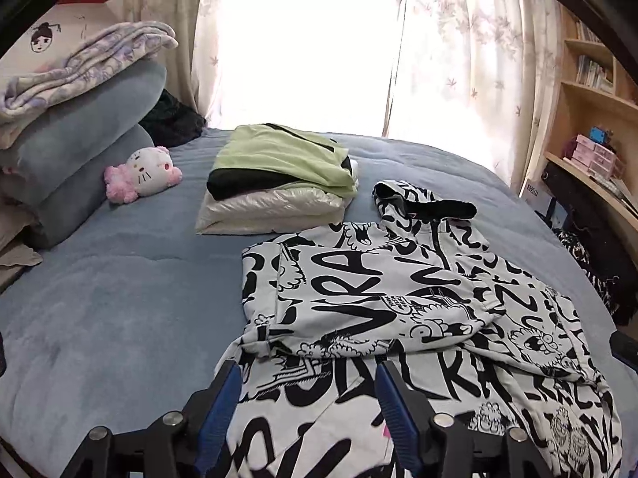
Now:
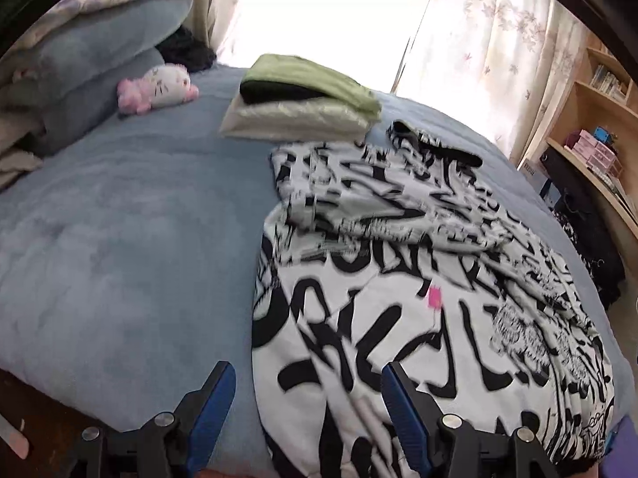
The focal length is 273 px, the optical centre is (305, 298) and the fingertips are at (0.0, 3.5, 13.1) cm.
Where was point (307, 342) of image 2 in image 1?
out of view
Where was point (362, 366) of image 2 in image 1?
out of view
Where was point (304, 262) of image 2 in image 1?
[257, 400]
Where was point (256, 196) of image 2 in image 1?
[223, 315]
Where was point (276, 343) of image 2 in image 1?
out of view
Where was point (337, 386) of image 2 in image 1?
out of view
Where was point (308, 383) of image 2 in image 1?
out of view
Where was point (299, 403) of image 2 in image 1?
out of view
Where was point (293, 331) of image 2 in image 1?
out of view
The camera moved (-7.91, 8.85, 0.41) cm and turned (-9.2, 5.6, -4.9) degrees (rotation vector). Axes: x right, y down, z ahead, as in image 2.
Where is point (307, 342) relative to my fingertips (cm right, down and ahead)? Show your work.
Same point in image 1: out of view, so can't triangulate
Depth by eye: about 19.1 cm
Right of the camera = (x - centre x) * depth / focal length = (307 - 305) * 19.1 / 273 = 0.1 cm
Down from the camera = (y - centre y) * depth / focal length = (342 - 298) * 19.1 / 273 = 3.1 cm
Offset = (right, down, depth) - fingertips = (0.1, 3.1, 19.1) - (0.0, 3.5, 13.1) = (0.1, -0.4, 6.0) cm
Between the fingers? no
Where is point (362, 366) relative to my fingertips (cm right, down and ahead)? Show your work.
Same point in image 1: out of view, so can't triangulate
Depth by eye: about 18.9 cm
Right of the camera: about 4.2 cm
Down from the camera: about 4.9 cm
Offset = (right, down, depth) - fingertips = (4.2, 4.9, 18.9) - (0.0, 3.5, 13.1) = (4.2, 1.4, 5.8) cm
Between the fingers? no
